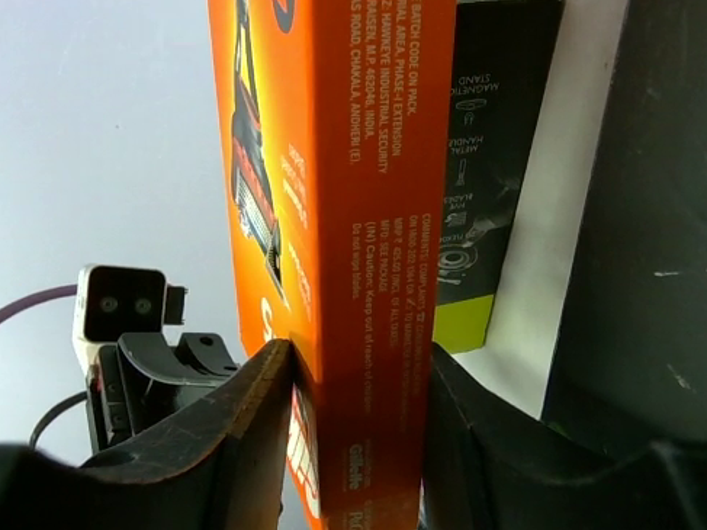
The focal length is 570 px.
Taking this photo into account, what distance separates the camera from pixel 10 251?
56.2cm

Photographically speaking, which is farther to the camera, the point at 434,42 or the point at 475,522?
the point at 434,42

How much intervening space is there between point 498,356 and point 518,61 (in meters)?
0.150

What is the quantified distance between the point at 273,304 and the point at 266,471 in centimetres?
5.5

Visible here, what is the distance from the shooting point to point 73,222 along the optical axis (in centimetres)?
57.0

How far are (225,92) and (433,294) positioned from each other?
4.41 inches

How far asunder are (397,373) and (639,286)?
3.62 inches

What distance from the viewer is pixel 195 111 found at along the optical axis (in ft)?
1.893

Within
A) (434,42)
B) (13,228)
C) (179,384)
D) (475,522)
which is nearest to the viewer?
(475,522)

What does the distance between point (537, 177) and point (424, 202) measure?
128mm

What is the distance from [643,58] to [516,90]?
52 millimetres

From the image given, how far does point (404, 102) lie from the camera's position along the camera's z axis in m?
0.097

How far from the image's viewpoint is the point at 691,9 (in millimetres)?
133

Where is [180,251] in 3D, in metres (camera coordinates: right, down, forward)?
(-0.180, -0.013, 0.595)

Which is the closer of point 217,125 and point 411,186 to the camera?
point 411,186

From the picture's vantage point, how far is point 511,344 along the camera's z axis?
0.269 meters

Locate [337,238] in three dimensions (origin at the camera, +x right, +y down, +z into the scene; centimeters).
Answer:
(-0.3, -0.5, 10.5)

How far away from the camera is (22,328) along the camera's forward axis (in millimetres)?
582

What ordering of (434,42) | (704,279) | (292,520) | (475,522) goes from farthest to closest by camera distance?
(292,520) > (704,279) > (434,42) > (475,522)

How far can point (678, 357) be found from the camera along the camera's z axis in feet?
0.515

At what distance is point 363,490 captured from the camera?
5.14 inches

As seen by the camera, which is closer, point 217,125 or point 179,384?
point 179,384

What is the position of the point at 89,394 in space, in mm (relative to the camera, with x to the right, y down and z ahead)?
(-126, 62, 271)
